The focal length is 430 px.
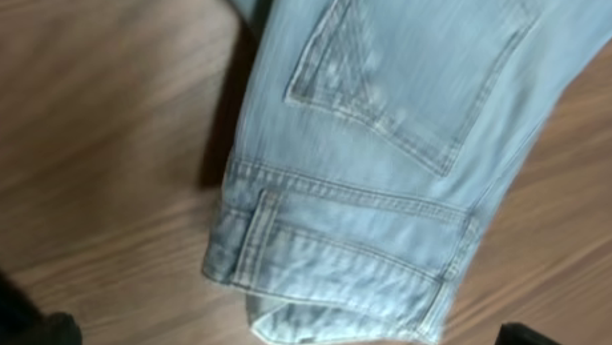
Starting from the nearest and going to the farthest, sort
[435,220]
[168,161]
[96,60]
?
1. [96,60]
2. [168,161]
3. [435,220]

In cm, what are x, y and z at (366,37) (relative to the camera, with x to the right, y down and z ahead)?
(3.3, -7.3, 23.9)

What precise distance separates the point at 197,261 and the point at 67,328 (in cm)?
20.0

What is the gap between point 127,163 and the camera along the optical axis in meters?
0.255

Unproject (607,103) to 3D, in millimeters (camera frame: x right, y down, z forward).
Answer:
(240, -55, 351)

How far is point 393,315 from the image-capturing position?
0.288m

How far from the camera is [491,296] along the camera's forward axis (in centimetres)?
36.9

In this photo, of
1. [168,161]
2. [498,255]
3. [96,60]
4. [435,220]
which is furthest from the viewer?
[498,255]

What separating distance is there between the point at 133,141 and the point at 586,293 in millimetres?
411

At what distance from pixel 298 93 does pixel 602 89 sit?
0.264 metres

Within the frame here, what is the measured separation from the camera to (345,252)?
255mm

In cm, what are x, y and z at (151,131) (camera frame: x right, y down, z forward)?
(-9.2, -2.4, 25.5)

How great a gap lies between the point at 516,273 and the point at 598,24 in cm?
20.0

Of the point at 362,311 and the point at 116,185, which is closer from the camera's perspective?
the point at 116,185

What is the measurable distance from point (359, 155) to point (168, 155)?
0.115 meters

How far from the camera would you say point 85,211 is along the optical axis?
0.836 ft

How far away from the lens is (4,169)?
0.775 ft

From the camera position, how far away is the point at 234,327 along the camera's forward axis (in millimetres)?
305

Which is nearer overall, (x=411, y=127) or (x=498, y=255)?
(x=411, y=127)

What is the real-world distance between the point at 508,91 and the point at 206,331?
261 mm

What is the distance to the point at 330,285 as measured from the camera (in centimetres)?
25.6

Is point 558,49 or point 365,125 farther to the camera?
point 558,49

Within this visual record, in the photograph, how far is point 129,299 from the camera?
276mm
